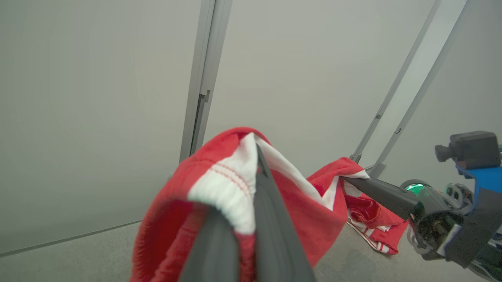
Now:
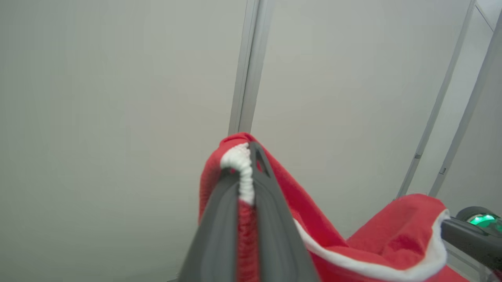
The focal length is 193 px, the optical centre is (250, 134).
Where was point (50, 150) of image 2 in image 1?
out of view
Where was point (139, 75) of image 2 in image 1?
out of view
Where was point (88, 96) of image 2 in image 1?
out of view
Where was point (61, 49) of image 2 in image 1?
out of view
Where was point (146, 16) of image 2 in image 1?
out of view
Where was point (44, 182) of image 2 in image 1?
out of view
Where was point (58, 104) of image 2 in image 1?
out of view
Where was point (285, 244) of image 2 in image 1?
on the gripper
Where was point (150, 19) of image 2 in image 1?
out of view
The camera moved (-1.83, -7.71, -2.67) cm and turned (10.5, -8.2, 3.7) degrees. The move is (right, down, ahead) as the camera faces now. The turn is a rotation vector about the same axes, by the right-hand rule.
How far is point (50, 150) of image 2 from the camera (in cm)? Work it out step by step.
Match in image 1: out of view, so can't triangulate
Depth ≈ 36.2 cm
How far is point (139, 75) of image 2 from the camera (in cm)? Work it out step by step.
Match in image 1: out of view, so can't triangulate
Depth ≈ 38.8 cm
